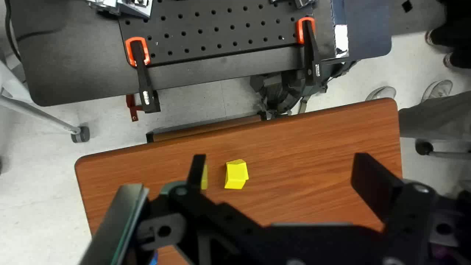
Can the hand, opened 2 centimetres, get around the yellow cube at x=236, y=173?

No

